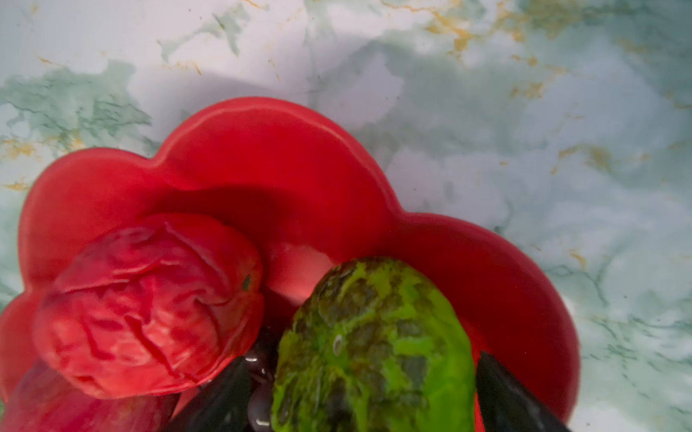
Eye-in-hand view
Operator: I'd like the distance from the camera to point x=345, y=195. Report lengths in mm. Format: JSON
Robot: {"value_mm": 100}
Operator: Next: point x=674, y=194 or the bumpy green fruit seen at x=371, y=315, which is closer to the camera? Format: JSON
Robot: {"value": "bumpy green fruit seen at x=371, y=315"}
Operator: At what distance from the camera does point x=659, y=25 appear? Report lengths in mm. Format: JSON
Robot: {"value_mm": 95}
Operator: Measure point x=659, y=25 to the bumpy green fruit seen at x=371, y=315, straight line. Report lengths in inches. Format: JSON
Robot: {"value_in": 5.9}
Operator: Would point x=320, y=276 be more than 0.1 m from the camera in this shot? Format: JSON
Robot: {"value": true}
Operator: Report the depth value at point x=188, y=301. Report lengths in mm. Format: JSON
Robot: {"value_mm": 90}
